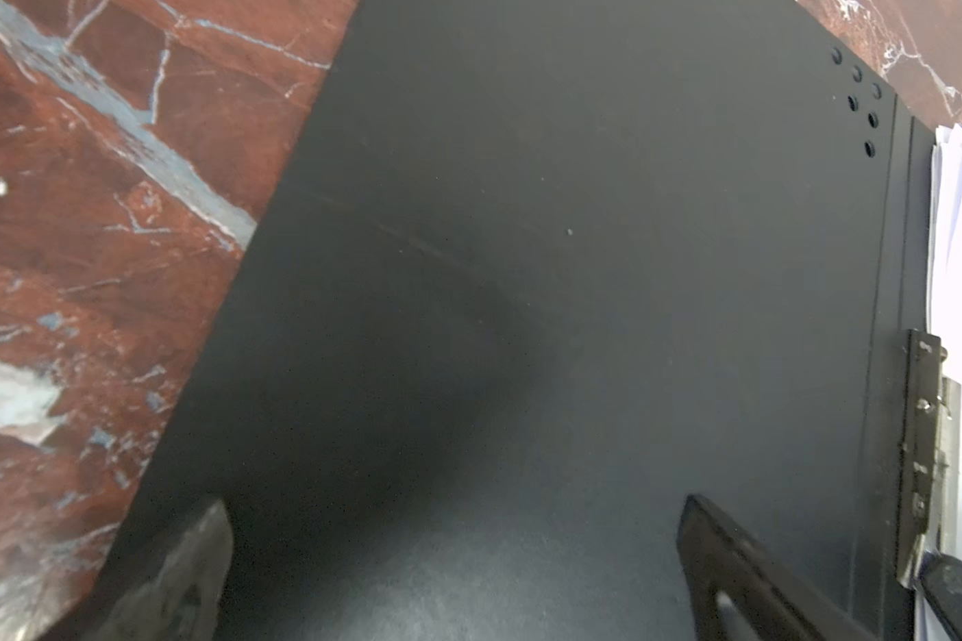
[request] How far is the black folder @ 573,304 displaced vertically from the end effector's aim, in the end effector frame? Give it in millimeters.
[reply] Up by 15 mm.
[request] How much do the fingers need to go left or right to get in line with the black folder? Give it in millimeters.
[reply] Right by 39 mm.
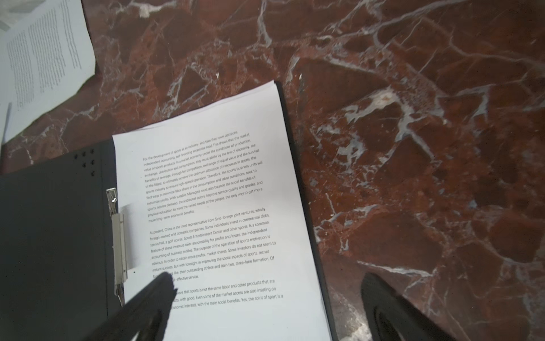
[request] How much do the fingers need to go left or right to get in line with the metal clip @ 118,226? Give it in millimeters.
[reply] Left by 160 mm.
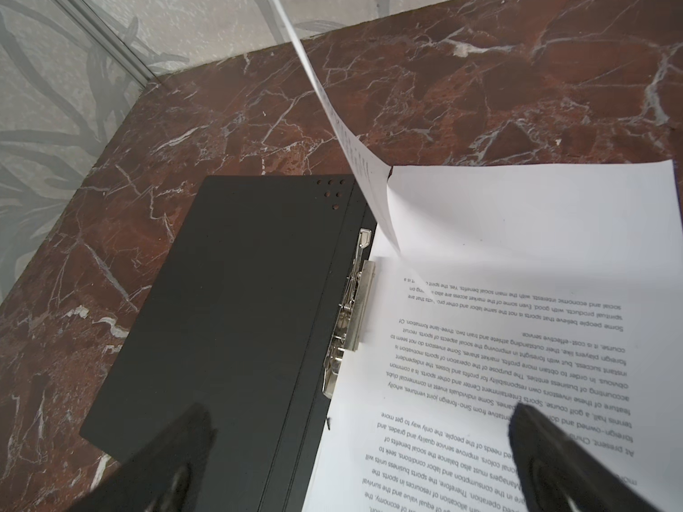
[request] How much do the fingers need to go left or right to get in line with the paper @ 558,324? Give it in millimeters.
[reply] Right by 137 mm.
